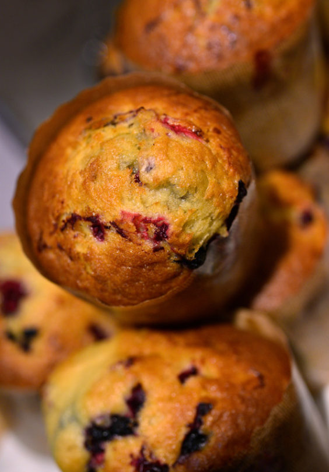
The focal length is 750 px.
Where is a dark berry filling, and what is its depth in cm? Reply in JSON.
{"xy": [195, 433], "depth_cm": 20.7}
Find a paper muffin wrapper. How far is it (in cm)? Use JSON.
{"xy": [220, 251], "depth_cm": 20.6}
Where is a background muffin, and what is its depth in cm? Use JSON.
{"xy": [164, 400], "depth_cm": 21.1}
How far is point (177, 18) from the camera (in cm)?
25.2
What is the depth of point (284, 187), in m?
0.28
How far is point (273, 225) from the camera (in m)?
0.26
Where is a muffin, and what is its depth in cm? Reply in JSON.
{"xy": [140, 200], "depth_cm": 19.3}
